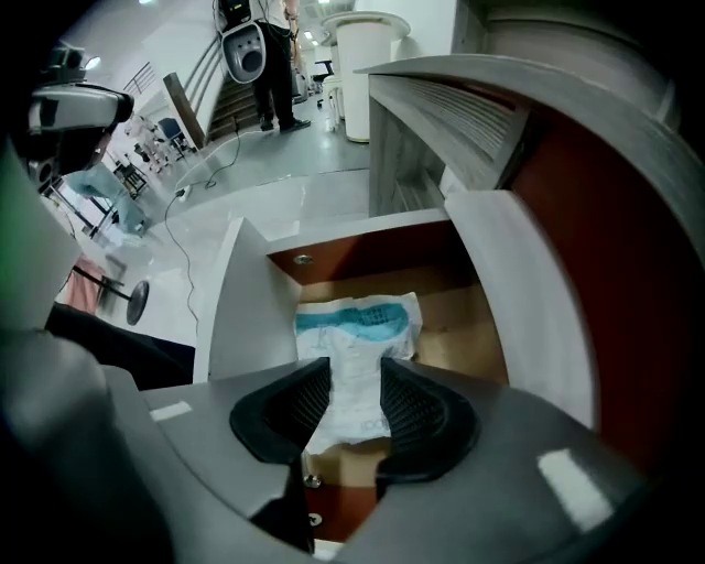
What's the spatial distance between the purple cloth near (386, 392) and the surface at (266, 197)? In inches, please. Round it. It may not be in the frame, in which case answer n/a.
n/a

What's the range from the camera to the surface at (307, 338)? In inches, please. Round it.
4

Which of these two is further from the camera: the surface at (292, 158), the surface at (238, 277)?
surface at (292, 158)

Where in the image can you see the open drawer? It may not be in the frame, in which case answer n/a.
(237, 314)

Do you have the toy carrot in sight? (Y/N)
N

